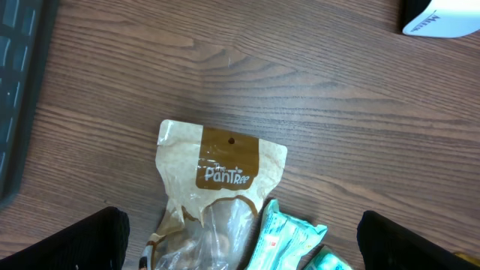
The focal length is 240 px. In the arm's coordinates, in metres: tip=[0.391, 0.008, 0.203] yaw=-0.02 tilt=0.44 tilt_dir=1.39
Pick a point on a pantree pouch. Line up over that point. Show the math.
Pantree pouch: at (220, 166)
Going straight down, the gripper lands at: (228, 165)
Gap right in the image ≈ -0.008 m
Gap up in the image ≈ 0.000 m
Image right, in the arm's axes = (cos(yaw), sin(yaw)) = (cos(-0.02), sin(-0.02)) = (1.000, -0.020)
Image up, in the arm's axes = (-sin(yaw), cos(yaw)) = (0.020, 1.000)
Move = gap right × image right + gap up × image up = -0.008 × (1.000, -0.020) + 0.000 × (0.020, 1.000) = (-0.008, 0.000) m
New position = tip + move = (0.391, 0.008) + (-0.008, 0.000) = (0.383, 0.008) m
Distance to move = √((-0.008)² + 0.000²) = 0.008 m
Lined up before moving (within 0.02 m)? 0.008 < 0.02, so yes
